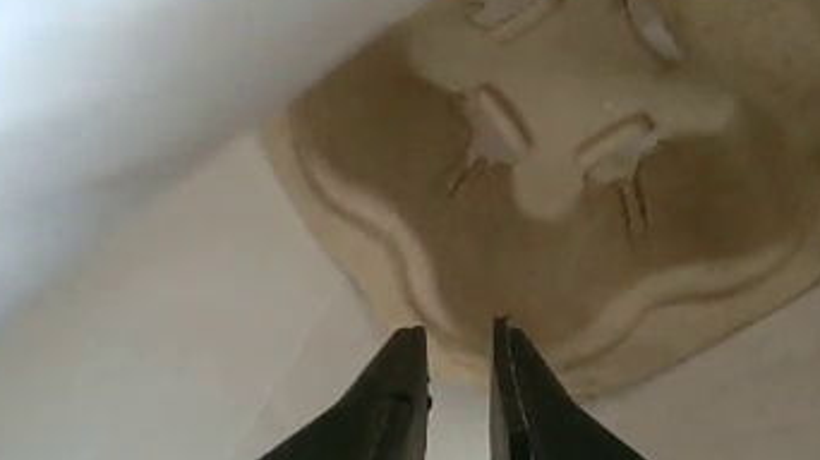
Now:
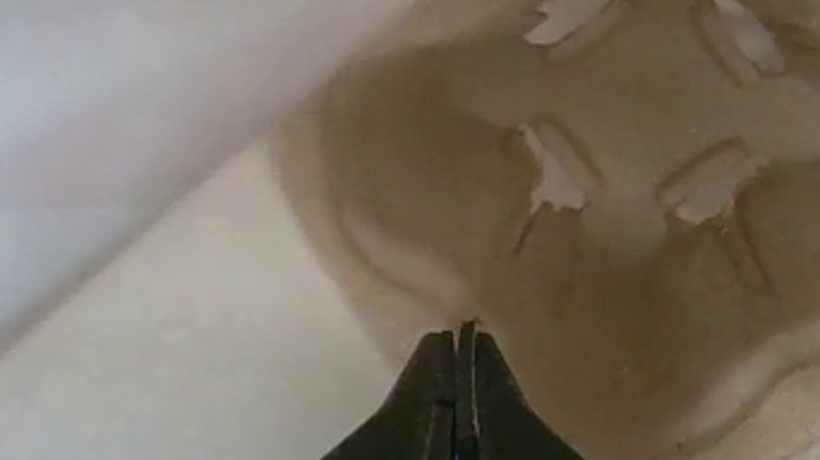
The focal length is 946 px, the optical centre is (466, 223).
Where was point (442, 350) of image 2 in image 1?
on the gripper
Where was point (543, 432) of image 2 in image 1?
on the gripper
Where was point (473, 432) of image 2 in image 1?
on the gripper
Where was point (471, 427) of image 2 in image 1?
on the gripper
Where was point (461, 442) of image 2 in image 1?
on the gripper
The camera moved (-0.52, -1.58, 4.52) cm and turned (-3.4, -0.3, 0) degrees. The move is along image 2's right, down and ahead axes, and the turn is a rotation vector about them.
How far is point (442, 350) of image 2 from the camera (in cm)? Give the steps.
In image 1: it moves with the camera, so can't triangulate
Depth ≈ 12.9 cm
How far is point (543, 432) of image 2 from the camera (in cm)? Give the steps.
In image 1: it moves with the camera, so can't triangulate
Depth ≈ 9.8 cm
